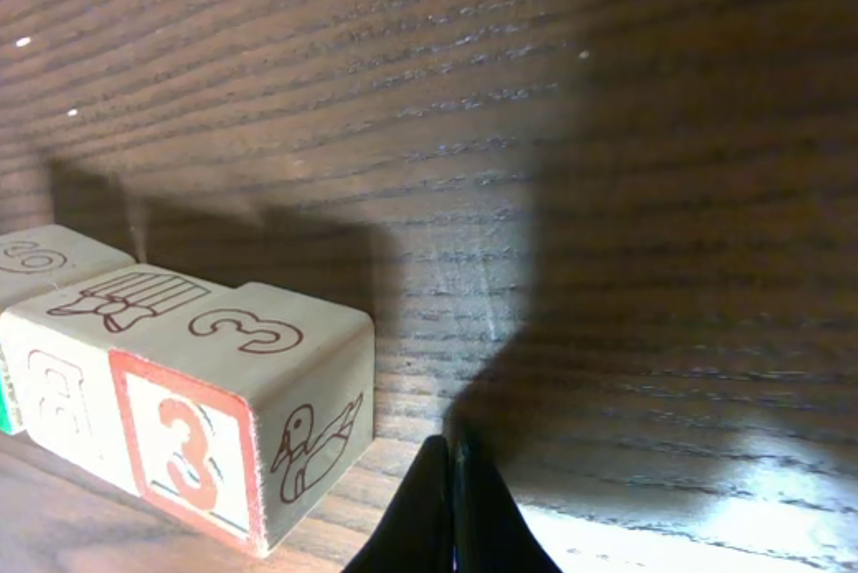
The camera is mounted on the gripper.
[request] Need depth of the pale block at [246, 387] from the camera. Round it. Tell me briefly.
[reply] The pale block at [246, 387] is at a depth of 0.07 metres.
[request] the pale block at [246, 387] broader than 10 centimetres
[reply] no
